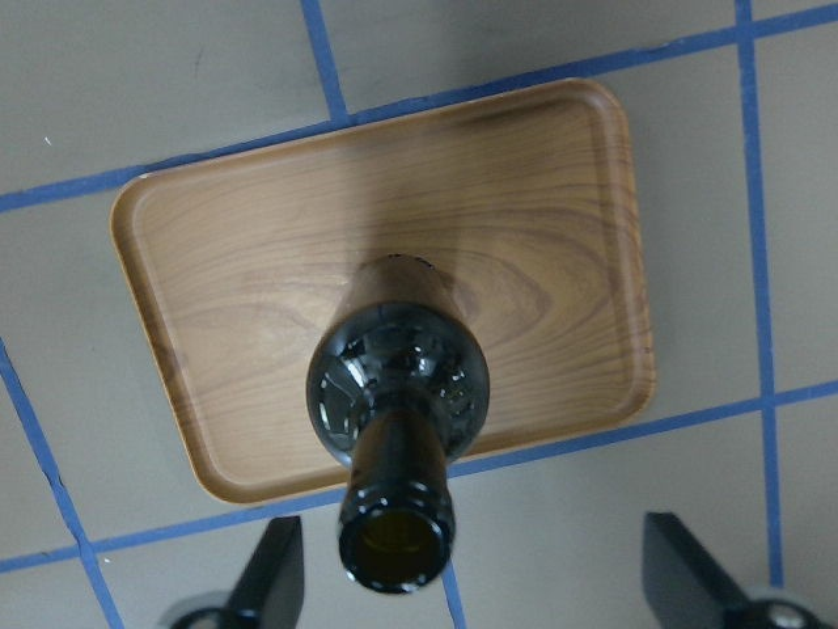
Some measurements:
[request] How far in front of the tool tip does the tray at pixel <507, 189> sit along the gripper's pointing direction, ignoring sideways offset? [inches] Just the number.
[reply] 8.9
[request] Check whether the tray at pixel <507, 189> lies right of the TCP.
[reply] Yes.
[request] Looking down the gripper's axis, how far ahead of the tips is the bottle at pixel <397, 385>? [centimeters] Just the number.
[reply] 5.0
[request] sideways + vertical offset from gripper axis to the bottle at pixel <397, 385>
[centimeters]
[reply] 2.1 to the left, then 2.8 up
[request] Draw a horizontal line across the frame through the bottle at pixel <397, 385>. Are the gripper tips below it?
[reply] Yes.
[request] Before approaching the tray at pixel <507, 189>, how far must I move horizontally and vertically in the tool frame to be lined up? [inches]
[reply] 1.5 to the right, then 4.4 up
